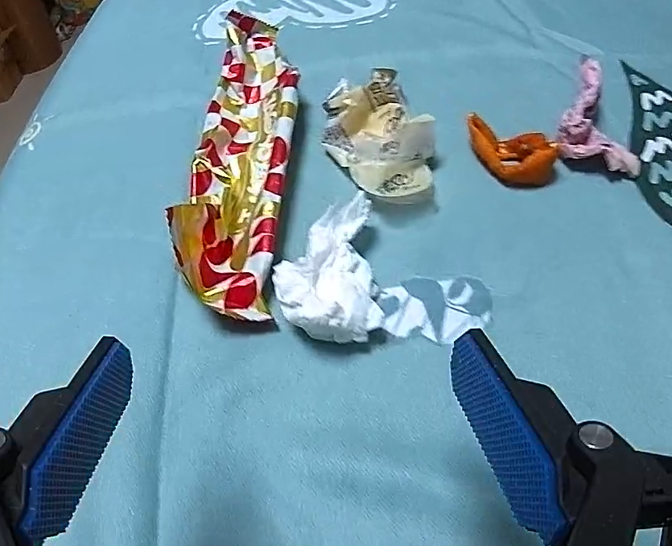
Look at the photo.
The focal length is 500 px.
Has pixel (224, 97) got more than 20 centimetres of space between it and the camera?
yes
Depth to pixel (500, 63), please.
Somewhere near 30.7 centimetres.
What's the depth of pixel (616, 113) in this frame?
Depth: 27.3 centimetres.
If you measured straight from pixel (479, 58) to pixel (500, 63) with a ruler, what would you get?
1.6 centimetres
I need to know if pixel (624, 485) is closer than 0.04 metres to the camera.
no
